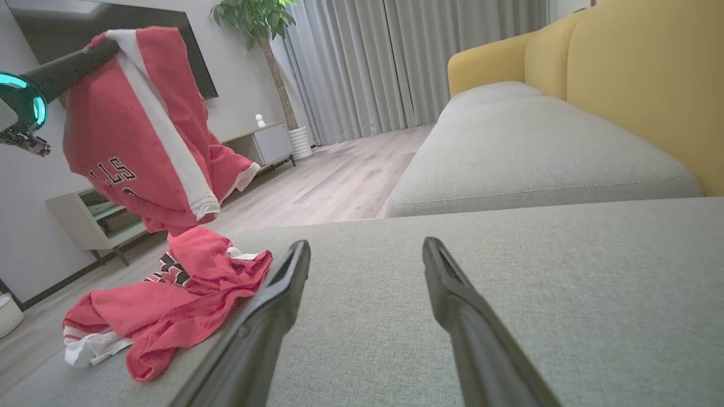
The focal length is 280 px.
What is the depth value of the hanging garment @ [142, 141], in meters? 0.25 m
Where along the depth axis is the potted plant @ [255, 17], counting from the camera, in meters? 2.82 m
Which sits further from the lens, the low cabinet @ [271, 141] or point [435, 199]? The low cabinet @ [271, 141]
Say the depth of point [498, 251]. Report lengths in meters. 0.29 m
For this image, determine the depth of point [315, 101]. Report lengths in meters. 3.88 m
If you stretched a string from the hanging garment @ [142, 141] straight to the potted plant @ [255, 17], how long would it be, in meters? 3.43 m
